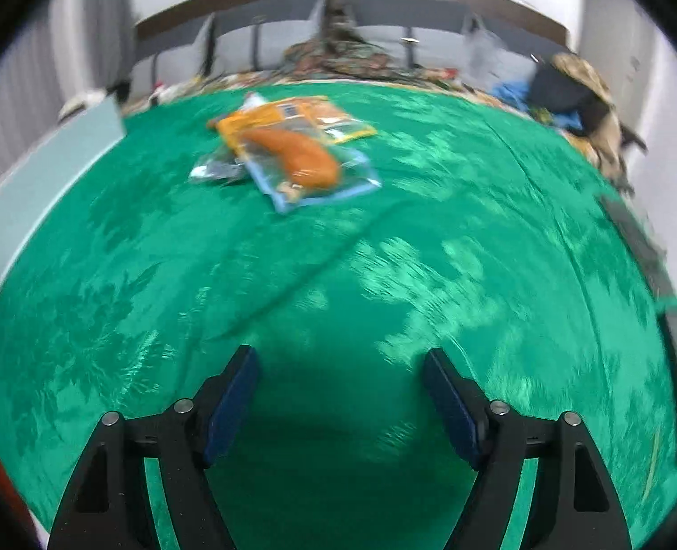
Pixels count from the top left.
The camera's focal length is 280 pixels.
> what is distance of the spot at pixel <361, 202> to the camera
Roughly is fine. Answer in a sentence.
Along the camera's viewing axis, the spot at pixel <361, 202> is 19 cm out.
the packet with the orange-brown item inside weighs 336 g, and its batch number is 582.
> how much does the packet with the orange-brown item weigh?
it weighs 336 g.
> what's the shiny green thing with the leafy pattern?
it's a cloth spread over the surface.
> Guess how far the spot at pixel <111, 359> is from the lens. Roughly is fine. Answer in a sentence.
The distance between the camera and the spot at pixel <111, 359> comes out to 11 cm.
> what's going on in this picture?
a two-fingered gripper is over a table covered in shiny green patterned cloth, with a few plastic food-style packets lying towards the far side and some clutter and cushions behind.
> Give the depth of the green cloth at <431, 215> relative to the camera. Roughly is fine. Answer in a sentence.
Relative to the camera, the green cloth at <431, 215> sits at a depth of 19 cm.
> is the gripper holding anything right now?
no, nothing
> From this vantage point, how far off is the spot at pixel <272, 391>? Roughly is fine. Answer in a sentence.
The spot at pixel <272, 391> is at a depth of 11 cm.
